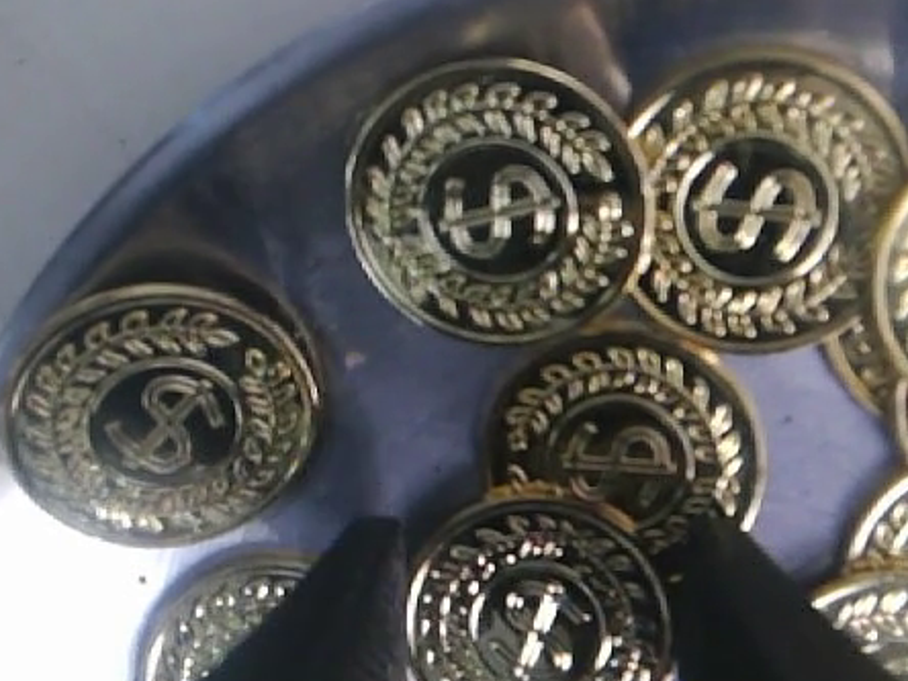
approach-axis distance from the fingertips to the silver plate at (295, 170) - 9 millimetres
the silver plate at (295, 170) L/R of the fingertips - left
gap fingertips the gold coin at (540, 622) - 7 millimetres
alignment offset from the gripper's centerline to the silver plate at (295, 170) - left by 28 millimetres, up by 49 millimetres
